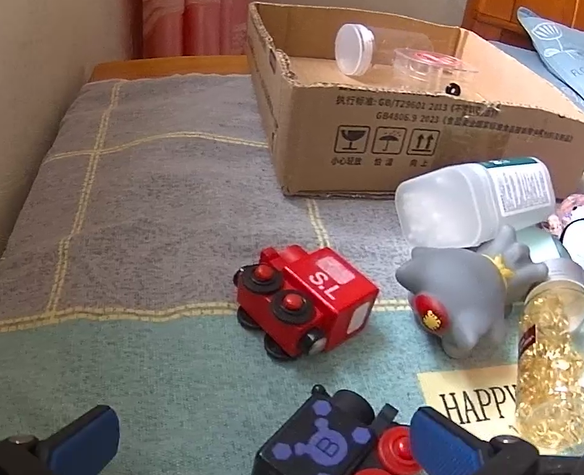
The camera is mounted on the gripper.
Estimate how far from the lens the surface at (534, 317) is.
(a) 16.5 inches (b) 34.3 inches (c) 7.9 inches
c
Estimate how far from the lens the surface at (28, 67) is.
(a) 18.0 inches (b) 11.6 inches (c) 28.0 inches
b
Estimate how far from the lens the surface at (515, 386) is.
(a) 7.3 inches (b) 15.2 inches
a
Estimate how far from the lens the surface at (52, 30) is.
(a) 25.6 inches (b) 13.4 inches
b
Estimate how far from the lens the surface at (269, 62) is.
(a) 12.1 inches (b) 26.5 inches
a
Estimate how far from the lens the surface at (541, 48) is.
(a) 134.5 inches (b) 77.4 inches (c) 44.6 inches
c
